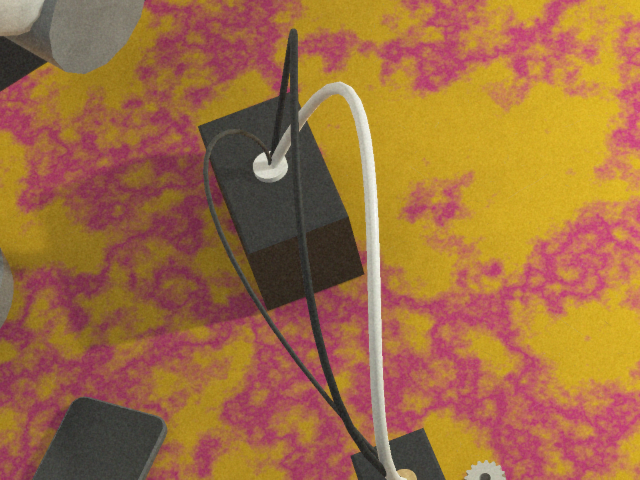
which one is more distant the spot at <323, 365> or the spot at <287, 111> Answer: the spot at <287, 111>
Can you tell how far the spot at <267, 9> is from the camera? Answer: 1.78 meters
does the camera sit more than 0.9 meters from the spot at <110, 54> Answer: yes
